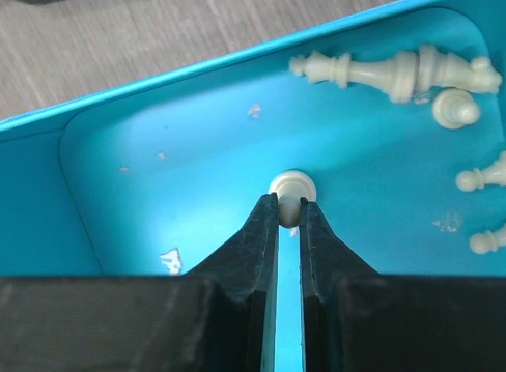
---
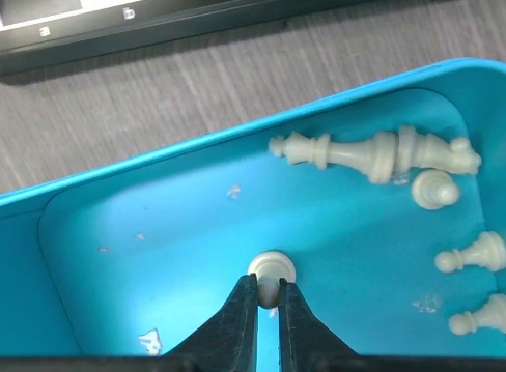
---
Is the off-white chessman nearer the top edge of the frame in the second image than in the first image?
no

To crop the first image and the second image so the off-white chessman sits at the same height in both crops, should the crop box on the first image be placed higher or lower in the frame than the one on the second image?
higher

